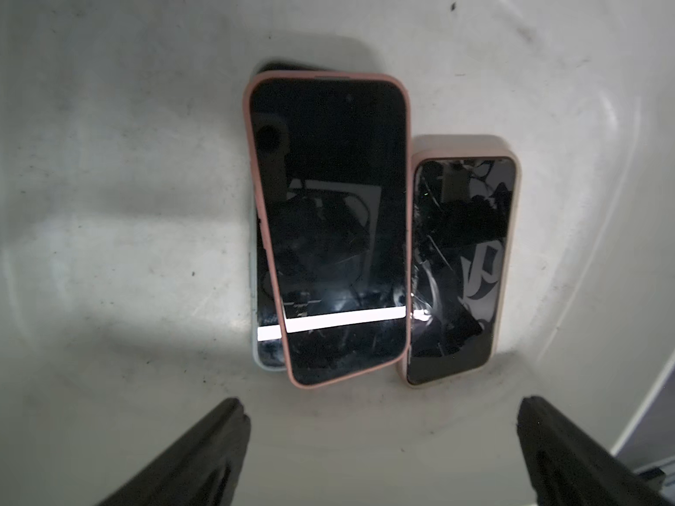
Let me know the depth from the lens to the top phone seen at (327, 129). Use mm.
125 mm

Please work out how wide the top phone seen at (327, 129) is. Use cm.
7.2 cm

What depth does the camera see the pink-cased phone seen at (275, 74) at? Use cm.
11.3 cm

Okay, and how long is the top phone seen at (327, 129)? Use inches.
5.8 in

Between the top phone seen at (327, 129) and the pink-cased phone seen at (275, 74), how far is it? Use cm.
2.7 cm

